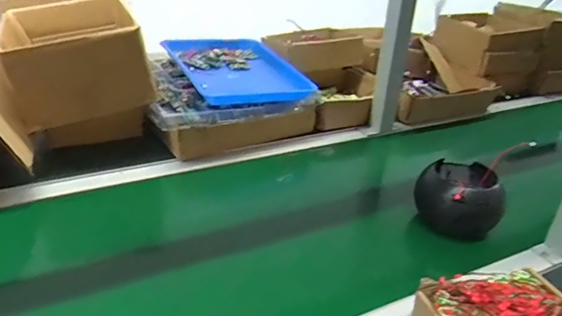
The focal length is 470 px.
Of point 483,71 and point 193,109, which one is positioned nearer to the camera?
point 193,109

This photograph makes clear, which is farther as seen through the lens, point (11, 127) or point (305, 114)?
point (305, 114)

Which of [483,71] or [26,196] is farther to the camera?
[483,71]

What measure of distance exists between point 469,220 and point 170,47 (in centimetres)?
77.4

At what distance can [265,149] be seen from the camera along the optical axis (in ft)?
3.115

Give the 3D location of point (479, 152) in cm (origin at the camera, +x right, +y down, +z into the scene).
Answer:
(51.8, -1.5, 122.0)

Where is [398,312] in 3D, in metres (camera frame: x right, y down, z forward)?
(0.145, 0.190, 0.575)

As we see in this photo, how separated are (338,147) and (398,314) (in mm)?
481

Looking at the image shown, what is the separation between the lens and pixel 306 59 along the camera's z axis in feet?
4.099

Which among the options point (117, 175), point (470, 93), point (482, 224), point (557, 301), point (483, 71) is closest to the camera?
point (557, 301)

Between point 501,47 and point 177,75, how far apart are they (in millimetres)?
807

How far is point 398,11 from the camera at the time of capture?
3.097ft

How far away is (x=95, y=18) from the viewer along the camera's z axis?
1.046 m

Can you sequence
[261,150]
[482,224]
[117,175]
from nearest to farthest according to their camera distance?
1. [482,224]
2. [117,175]
3. [261,150]

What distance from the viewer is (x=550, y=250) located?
27.34 inches

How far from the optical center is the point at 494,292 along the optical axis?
0.528 meters

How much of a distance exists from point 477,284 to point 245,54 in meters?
0.788

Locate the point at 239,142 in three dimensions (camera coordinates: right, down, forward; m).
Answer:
(-0.080, -0.029, 0.907)

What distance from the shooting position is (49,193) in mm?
760

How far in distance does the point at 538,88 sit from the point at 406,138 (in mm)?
479

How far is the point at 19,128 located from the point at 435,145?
32.75 inches

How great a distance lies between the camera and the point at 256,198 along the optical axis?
107.5 cm

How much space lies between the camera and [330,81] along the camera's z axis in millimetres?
1294
